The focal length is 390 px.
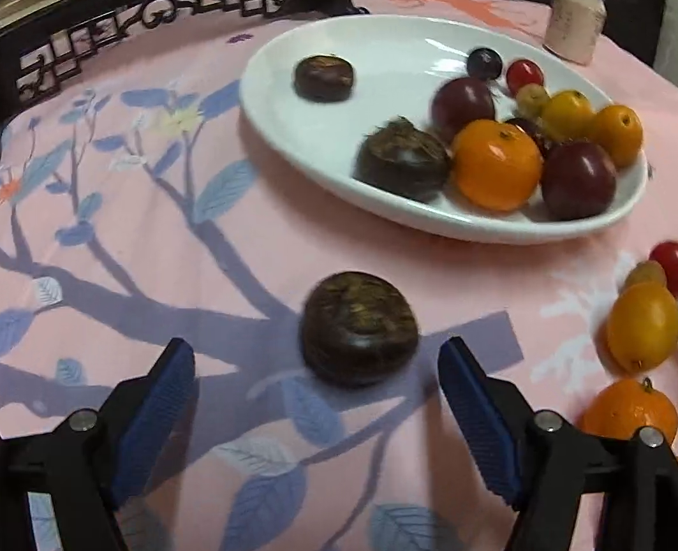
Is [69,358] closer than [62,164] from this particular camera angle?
Yes

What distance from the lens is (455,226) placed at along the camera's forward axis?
0.451ft

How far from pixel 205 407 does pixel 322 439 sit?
4.2 cm

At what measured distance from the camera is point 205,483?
0.361 feet

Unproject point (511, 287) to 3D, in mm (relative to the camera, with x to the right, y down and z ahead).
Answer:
(75, 7, 159)

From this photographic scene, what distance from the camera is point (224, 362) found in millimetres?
136

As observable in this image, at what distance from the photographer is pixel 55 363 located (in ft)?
0.426

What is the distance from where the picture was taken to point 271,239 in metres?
0.170

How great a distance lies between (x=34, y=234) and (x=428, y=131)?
240mm

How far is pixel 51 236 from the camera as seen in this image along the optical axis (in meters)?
0.171

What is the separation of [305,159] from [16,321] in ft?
0.515

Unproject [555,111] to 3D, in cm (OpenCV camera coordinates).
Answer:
(13.6, -9.7, 20.0)

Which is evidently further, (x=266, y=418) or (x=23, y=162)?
(x=23, y=162)

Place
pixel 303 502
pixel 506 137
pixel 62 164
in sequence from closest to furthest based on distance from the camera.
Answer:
pixel 303 502
pixel 506 137
pixel 62 164

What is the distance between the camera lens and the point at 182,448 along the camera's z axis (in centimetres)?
11.6

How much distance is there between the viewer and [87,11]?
230 mm

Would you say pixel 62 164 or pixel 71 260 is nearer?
pixel 71 260

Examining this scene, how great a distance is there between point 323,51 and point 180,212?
168 mm

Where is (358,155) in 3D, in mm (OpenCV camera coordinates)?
(10, -55, 176)

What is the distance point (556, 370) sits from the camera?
0.136m

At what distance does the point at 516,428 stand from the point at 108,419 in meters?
0.091

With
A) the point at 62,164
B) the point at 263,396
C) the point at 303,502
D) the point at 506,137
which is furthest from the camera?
the point at 62,164

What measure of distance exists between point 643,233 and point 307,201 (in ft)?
0.654
